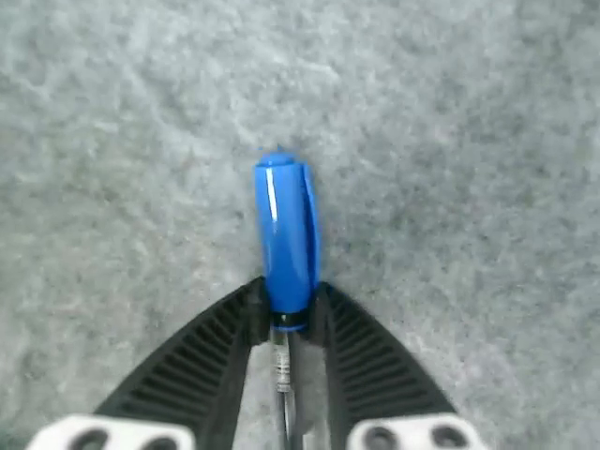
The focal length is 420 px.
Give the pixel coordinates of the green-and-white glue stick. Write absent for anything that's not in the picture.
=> absent
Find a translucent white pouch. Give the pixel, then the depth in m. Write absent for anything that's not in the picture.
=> absent
